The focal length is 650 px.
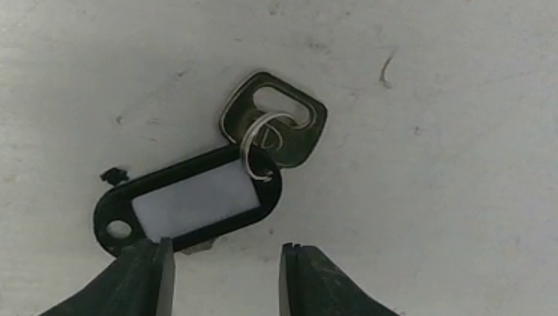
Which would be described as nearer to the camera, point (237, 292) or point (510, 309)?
point (237, 292)

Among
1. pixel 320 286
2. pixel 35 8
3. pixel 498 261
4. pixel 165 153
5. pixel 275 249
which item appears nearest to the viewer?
pixel 320 286

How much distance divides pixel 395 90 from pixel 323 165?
2.6 cm

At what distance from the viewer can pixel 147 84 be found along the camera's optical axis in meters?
0.149

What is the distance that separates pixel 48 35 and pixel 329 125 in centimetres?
7.1

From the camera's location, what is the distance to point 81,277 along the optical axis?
6.56 inches

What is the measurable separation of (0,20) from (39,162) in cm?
3.4

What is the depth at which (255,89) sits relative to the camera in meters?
0.155

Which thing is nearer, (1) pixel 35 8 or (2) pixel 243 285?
(1) pixel 35 8

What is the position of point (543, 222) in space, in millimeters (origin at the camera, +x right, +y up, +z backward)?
(79, -19, -199)

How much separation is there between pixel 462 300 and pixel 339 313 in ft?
0.392

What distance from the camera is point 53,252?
0.529 ft

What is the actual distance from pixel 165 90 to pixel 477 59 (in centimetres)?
7.9

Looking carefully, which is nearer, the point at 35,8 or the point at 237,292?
the point at 35,8

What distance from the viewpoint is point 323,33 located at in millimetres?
155

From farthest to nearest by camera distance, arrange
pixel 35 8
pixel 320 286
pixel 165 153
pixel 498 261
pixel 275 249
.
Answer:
pixel 498 261
pixel 275 249
pixel 165 153
pixel 35 8
pixel 320 286

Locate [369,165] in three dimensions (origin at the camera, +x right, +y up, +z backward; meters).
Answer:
(0.024, -0.002, -0.174)

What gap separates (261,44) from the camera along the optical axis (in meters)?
0.152

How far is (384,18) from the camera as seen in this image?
157 mm

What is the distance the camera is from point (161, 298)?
143mm

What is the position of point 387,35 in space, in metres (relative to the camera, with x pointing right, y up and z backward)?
(0.026, 0.030, -0.159)

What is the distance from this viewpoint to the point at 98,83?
14.6 cm

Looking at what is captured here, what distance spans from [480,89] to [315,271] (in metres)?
0.082
